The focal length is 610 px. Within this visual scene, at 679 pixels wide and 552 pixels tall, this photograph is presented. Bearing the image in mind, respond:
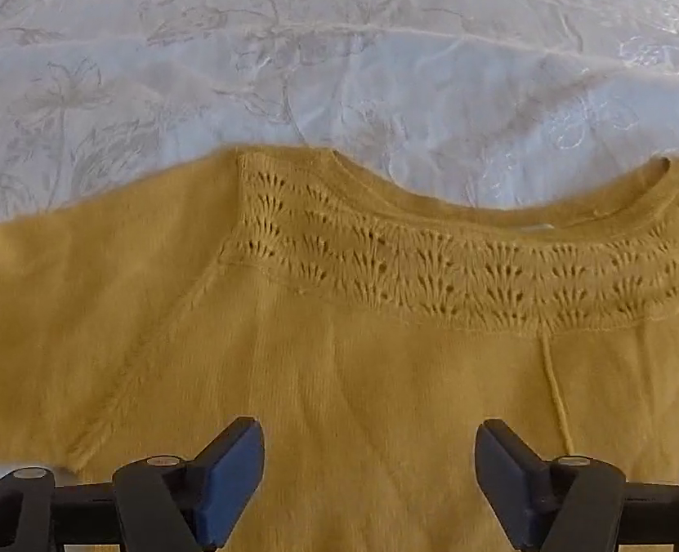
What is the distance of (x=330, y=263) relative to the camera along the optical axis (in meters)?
0.290

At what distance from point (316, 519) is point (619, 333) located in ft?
0.541

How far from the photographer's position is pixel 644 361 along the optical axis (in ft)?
0.852

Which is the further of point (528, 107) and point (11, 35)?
point (11, 35)

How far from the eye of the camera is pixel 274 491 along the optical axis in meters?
0.236

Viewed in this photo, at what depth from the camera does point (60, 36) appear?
15.36 inches

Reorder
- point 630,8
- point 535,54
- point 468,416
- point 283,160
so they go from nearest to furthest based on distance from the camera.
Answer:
point 468,416
point 283,160
point 535,54
point 630,8

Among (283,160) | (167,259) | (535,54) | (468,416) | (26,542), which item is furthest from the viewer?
(535,54)

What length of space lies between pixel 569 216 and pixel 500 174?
45mm

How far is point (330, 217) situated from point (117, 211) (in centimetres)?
11.4

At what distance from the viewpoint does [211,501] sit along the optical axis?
0.104 metres

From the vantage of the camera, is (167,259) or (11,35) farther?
(11,35)

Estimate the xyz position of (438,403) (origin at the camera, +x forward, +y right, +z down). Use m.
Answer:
(0.254, 0.042, 0.055)

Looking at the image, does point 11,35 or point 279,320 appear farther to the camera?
point 11,35

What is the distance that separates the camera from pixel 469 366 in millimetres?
263

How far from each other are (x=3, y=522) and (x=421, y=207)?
0.262 metres

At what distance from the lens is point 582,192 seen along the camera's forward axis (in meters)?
0.319

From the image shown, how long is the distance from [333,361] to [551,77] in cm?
23.6

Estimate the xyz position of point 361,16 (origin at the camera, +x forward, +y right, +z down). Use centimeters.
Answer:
(39.4, 1.4, -18.0)

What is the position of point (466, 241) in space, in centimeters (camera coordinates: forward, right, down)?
(29.3, 6.2, -1.7)

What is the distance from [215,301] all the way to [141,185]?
8.7cm

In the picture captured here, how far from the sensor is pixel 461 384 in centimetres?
25.9

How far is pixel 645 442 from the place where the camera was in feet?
0.783
